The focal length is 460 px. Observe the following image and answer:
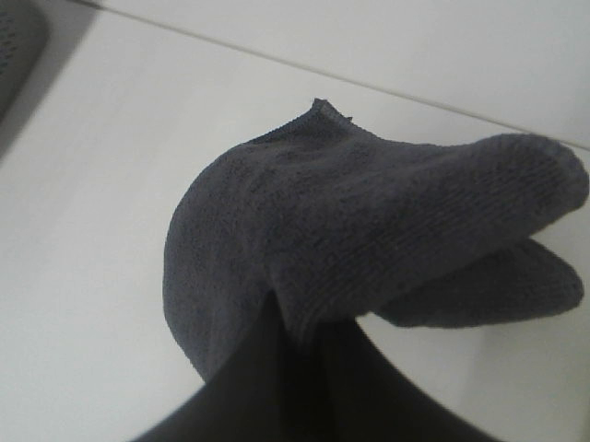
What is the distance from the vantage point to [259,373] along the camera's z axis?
0.259 ft

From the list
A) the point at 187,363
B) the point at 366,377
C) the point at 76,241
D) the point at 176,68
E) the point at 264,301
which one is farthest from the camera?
the point at 176,68

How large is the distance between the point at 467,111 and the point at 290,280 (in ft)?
1.220

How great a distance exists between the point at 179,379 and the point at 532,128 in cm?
37.8

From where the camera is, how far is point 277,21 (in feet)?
1.594

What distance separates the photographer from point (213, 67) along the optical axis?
1.588 feet

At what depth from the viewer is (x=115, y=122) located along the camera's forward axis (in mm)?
486

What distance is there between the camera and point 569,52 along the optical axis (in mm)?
422

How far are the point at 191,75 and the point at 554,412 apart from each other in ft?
1.456

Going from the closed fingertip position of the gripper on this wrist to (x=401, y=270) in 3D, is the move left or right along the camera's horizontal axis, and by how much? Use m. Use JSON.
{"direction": "right", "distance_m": 0.022}

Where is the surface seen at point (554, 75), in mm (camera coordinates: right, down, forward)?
(233, -117, 419)

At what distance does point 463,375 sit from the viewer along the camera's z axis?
36.7 cm

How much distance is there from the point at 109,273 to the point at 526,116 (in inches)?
16.06

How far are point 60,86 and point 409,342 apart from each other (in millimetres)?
447

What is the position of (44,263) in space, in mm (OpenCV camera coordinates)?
(-244, 57, 453)

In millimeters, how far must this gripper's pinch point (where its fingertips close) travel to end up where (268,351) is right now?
35

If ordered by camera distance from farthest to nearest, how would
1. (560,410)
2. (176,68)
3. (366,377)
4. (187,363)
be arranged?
(176,68)
(187,363)
(560,410)
(366,377)

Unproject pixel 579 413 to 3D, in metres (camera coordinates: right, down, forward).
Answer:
(0.212, 0.156, 0.347)

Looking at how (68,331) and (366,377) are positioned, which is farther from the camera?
(68,331)

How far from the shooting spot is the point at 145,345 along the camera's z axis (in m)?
0.413

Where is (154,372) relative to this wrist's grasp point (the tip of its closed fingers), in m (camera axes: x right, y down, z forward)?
(-0.123, 0.115, 0.284)

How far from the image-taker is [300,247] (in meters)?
0.105

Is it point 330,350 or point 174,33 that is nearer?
point 330,350

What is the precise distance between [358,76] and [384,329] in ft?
0.784

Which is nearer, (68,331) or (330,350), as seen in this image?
(330,350)

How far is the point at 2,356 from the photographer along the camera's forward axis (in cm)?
43.2

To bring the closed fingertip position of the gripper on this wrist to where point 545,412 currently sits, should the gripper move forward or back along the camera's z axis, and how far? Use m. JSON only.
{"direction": "forward", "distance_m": 0.231}
